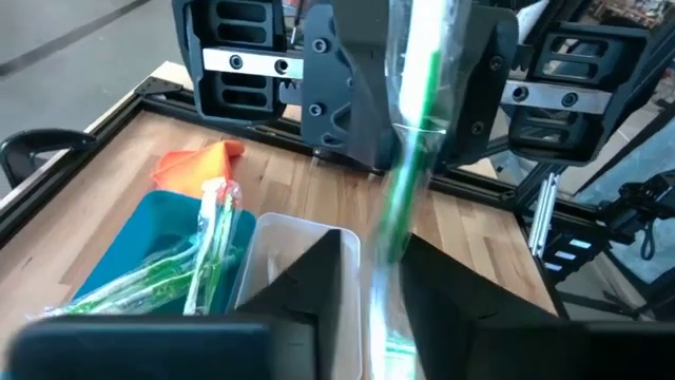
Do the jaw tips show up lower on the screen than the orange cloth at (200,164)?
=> Yes.
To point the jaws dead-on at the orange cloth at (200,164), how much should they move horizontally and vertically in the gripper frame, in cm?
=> Left 19.4 cm, down 6.2 cm.
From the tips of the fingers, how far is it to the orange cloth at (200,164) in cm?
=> Approximately 39.4 cm.
